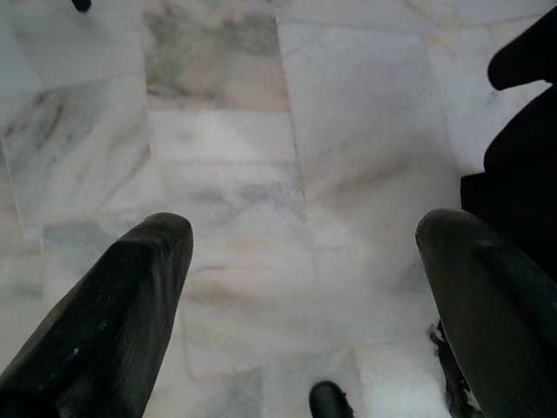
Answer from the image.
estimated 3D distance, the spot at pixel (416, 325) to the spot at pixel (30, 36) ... 108.5 cm.
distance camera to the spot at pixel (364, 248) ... 69.7 cm.
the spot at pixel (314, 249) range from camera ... 69.8 cm.
